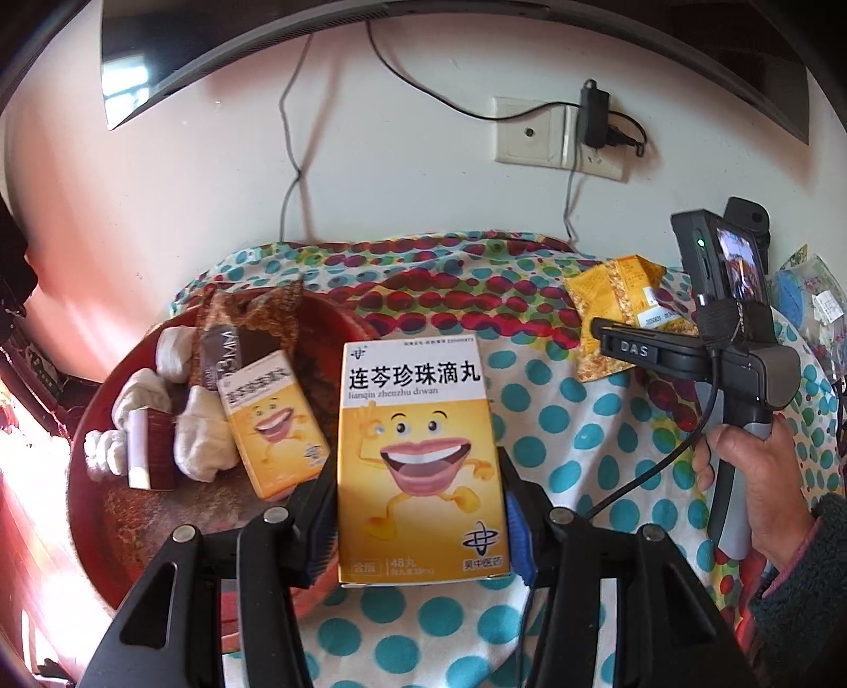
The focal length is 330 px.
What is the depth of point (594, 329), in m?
0.250
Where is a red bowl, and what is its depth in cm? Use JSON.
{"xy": [331, 318], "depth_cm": 27.5}
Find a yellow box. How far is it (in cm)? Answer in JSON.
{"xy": [422, 514], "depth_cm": 8.5}
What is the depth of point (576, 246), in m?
0.397
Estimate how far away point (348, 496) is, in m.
0.089
